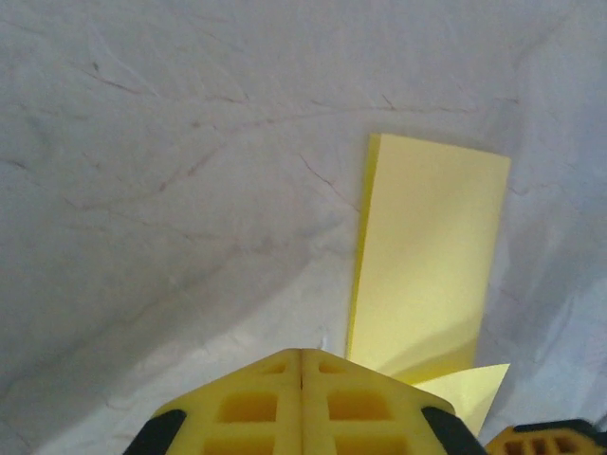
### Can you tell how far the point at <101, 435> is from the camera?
0.096 metres.

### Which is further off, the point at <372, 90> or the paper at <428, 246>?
The farther one is the paper at <428, 246>.

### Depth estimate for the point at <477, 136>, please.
Looks like 0.176 metres.

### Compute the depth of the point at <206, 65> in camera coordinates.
Close to 0.095 metres.

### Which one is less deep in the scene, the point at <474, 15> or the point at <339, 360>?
The point at <339, 360> is the nearer one.

